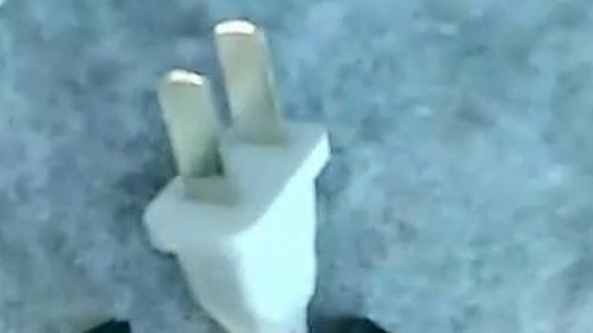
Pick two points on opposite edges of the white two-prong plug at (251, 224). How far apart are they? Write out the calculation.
Actual size ≈ 2.2 cm
Endpoints: (144, 214), (313, 231)
Apparent size = √((313 - 144)² + (231 - 214)²) = 170 px
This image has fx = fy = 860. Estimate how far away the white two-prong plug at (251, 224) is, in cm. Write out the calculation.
Distance from the camera = focal length × actual size / apparent size = 860 × 2.2 / 170 = 11.1 cm
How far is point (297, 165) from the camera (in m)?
0.106
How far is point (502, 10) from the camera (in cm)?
10.3
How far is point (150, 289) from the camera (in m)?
0.120
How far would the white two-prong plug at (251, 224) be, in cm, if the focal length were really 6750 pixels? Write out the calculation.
Distance from the camera = focal length × actual size / apparent size = 6750 × 2.2 / 170 = 87.4 cm
